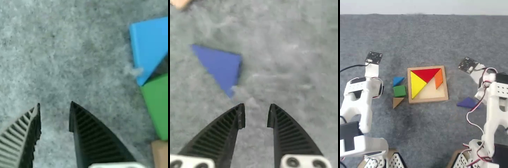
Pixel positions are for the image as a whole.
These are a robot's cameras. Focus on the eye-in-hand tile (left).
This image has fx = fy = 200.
In this image, the depth of the blue triangle at (155, 40) is roughly 4.4 inches.
From the lens, the point at (14, 36) is about 4.7 inches away.
The z-distance from the camera to the point at (72, 133) is 5.1 inches.
Looking at the point at (27, 156) and the point at (24, 80), what sits nearer the lens is the point at (27, 156).
As the crow flies, the point at (24, 80) to the blue triangle at (155, 40) is 3.1 inches.
Measured in 3D, the distance from the point at (14, 8) to the point at (130, 87) is 3.3 inches.
